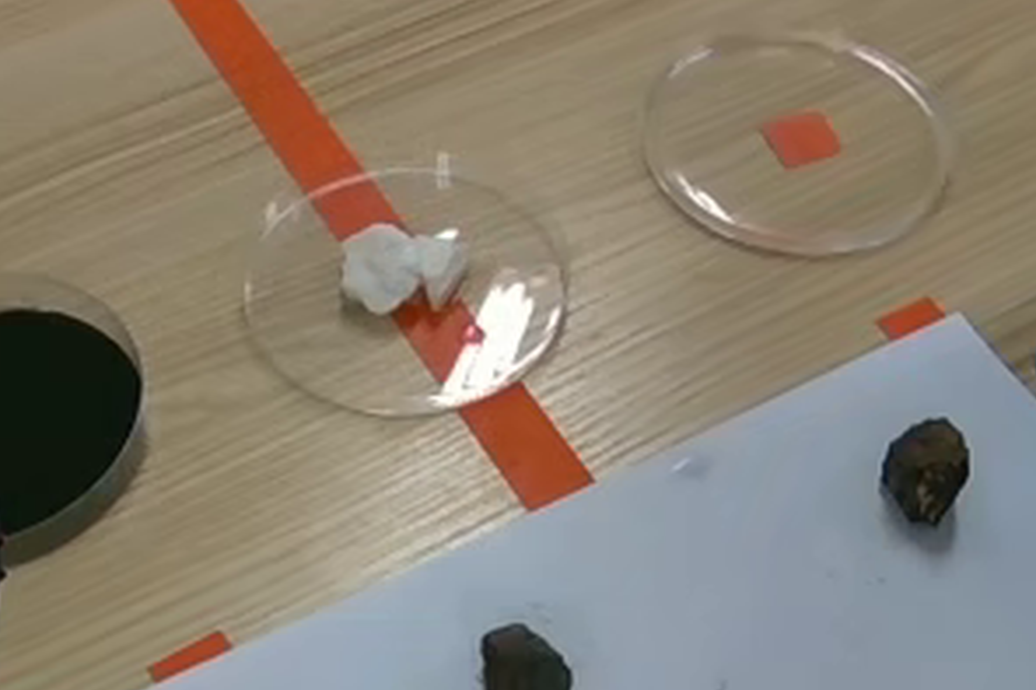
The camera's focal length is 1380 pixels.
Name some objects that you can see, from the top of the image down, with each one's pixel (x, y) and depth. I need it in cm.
- clear petri dish: [789, 145], 41.6 cm
- white crumpled piece: [386, 267], 37.8 cm
- clear petri dish: [418, 362], 37.7 cm
- dark rock: [925, 471], 33.3 cm

